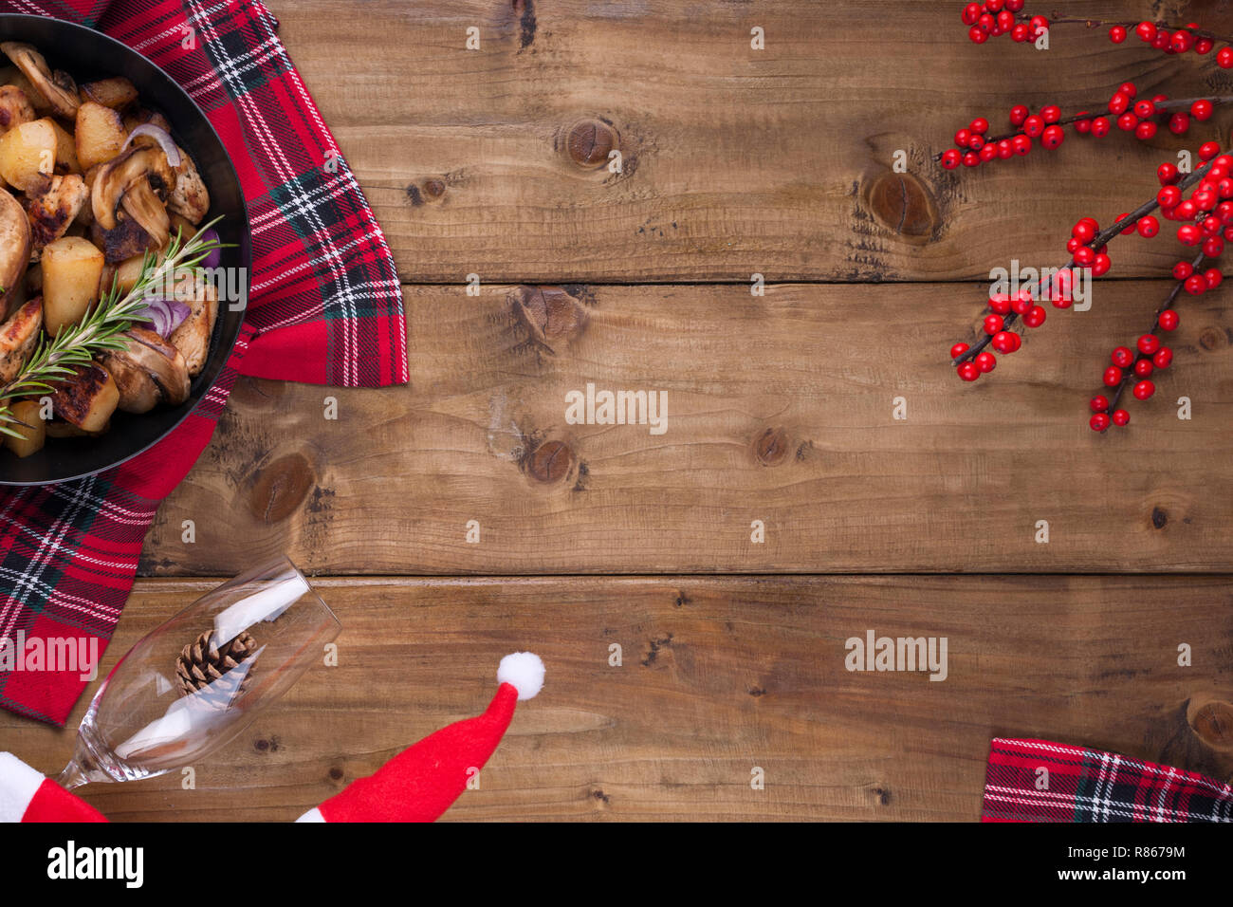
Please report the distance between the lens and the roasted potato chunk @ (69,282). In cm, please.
about 61.0 cm
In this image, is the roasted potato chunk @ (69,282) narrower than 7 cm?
yes
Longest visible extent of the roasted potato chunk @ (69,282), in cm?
about 5.1 cm
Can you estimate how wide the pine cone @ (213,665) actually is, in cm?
about 3.6 cm
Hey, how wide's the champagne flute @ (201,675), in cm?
about 6.4 cm
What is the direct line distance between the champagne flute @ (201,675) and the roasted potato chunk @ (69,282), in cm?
about 21.3 cm
